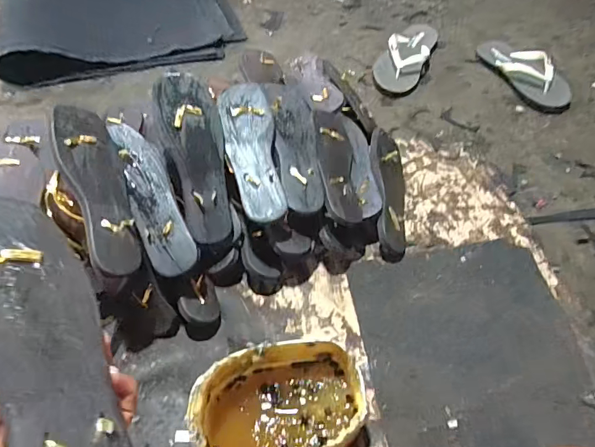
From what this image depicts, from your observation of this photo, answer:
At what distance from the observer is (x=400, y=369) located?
0.619 metres

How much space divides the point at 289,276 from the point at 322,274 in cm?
5.4

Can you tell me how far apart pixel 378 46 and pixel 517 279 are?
62.8cm

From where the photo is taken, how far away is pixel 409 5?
3.773 feet

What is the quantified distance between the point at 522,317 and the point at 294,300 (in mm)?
332

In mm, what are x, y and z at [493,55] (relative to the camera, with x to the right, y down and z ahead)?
(432, -371, 975)

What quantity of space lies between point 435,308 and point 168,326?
398mm

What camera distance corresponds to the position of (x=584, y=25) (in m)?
1.068

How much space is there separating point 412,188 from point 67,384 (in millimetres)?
639

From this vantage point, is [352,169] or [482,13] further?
[482,13]

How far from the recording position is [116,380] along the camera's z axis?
0.993ft

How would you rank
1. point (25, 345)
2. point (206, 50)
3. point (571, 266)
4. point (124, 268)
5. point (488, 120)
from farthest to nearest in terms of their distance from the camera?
point (206, 50), point (488, 120), point (571, 266), point (124, 268), point (25, 345)

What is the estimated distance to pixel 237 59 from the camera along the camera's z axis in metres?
1.031

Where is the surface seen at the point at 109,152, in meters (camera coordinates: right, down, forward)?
(-0.258, -0.096, 0.604)

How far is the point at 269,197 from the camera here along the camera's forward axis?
0.620m

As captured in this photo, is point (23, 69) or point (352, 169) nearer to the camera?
point (352, 169)

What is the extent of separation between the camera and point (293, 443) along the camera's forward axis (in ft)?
1.772

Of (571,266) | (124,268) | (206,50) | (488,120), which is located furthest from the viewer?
(206,50)

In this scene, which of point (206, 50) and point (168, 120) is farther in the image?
point (206, 50)

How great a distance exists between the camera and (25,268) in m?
0.294

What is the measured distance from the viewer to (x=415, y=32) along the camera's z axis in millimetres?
1026

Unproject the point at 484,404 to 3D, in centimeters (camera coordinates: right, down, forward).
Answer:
(24.9, 24.1, 58.7)

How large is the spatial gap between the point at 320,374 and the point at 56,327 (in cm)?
36.8
